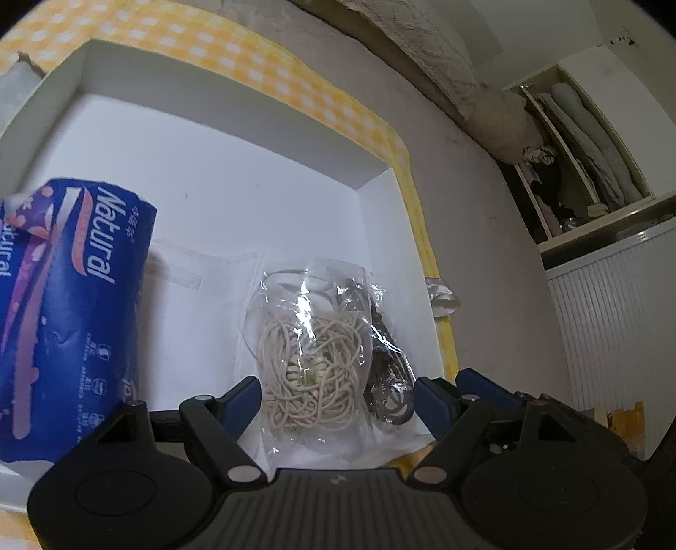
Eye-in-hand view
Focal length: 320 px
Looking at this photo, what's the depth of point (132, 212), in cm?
10.7 cm
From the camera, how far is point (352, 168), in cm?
30.1 cm
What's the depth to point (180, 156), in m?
0.190 m
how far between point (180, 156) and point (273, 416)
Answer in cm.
19.0 cm
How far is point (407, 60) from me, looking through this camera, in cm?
66.4 cm
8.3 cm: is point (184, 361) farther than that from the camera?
yes
